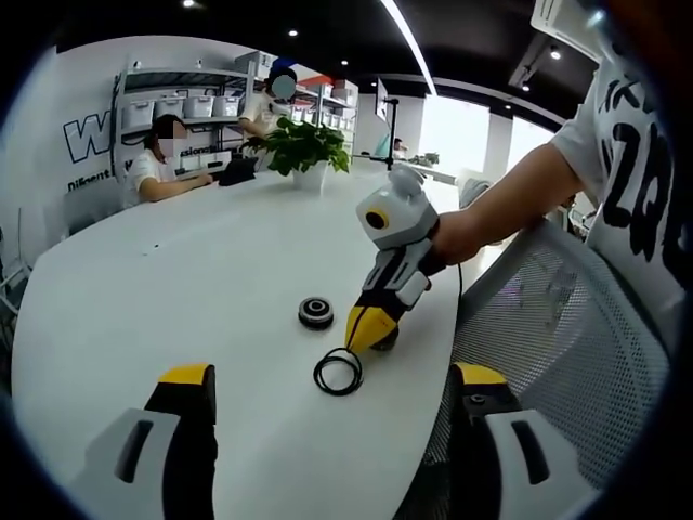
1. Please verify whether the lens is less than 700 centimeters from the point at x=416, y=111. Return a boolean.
true
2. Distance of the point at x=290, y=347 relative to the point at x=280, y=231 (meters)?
0.334 meters
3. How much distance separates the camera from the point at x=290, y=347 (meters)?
0.240 meters
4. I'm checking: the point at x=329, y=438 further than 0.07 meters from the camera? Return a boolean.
true
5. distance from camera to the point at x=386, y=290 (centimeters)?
22.0 centimeters
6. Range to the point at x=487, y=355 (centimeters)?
21.9 centimeters
